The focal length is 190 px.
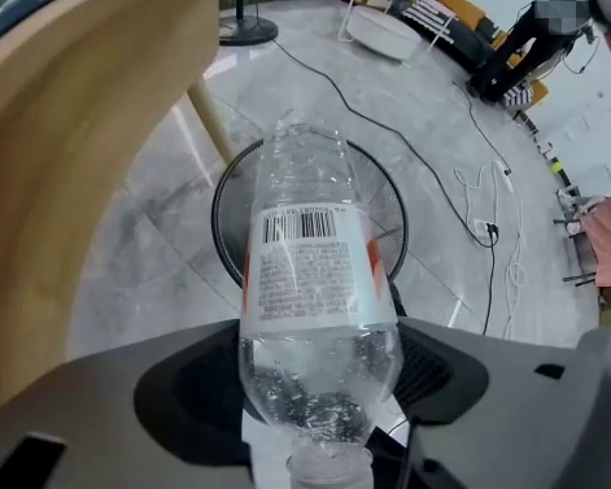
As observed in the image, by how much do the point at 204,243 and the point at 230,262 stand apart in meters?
0.300

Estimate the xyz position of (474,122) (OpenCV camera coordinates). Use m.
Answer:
(1.110, -0.789, 0.883)

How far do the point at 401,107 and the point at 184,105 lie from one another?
2.948ft

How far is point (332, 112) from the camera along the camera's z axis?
615mm

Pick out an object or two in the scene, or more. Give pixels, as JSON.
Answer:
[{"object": "clear plastic bottle", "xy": [310, 279]}, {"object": "bin", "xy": [230, 221]}]

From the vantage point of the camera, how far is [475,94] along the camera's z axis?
102.5cm

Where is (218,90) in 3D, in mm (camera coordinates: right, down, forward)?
(-319, -536, 547)

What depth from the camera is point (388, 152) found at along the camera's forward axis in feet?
2.042

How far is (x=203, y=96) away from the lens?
24.1cm

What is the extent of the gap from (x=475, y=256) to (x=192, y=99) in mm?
951

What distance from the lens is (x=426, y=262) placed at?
552 millimetres

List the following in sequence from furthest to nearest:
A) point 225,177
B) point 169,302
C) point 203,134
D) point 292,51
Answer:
1. point 292,51
2. point 203,134
3. point 169,302
4. point 225,177

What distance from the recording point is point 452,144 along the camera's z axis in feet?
2.417

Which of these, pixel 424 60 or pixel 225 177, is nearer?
pixel 225 177

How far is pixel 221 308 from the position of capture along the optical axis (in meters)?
0.422

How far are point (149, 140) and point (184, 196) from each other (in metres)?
0.247

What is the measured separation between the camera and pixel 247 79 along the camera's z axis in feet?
1.906

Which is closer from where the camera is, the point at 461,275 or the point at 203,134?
the point at 203,134
